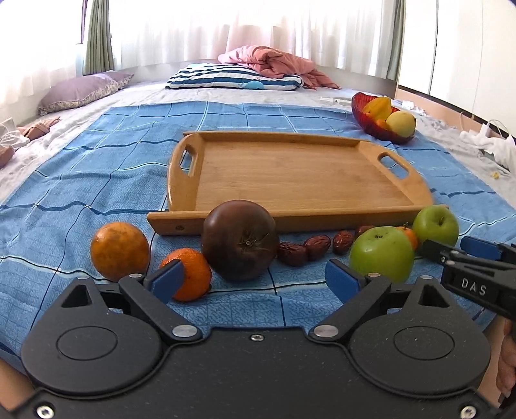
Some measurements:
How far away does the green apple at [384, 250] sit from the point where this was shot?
16.4 centimetres
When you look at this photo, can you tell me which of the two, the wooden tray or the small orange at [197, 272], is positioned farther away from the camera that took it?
the wooden tray
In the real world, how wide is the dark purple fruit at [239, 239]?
6.2 centimetres
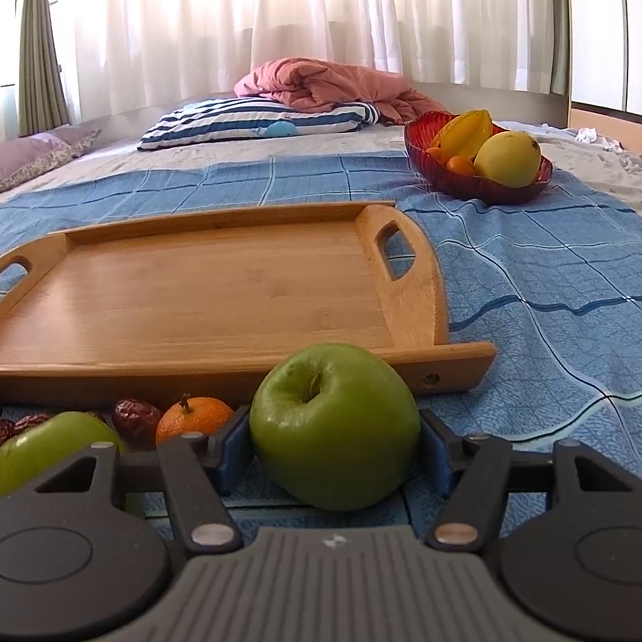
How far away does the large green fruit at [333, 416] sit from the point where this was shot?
11.0 centimetres
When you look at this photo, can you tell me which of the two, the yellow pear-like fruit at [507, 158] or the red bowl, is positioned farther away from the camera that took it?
the red bowl
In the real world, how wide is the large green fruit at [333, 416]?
5.2 centimetres
